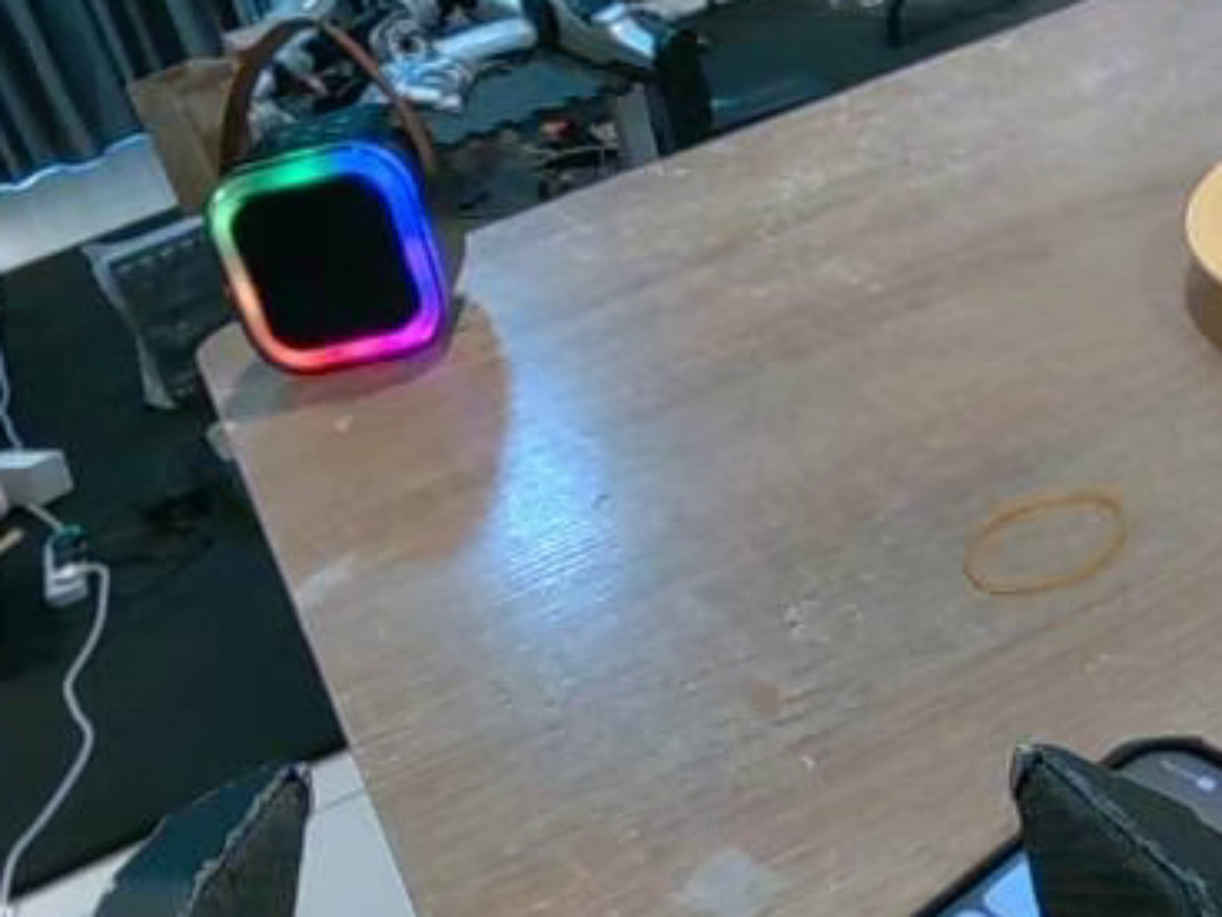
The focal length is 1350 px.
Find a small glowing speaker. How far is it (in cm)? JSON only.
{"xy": [333, 237], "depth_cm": 50.1}
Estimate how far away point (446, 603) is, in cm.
37.4
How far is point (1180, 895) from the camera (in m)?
0.083
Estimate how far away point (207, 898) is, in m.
0.088
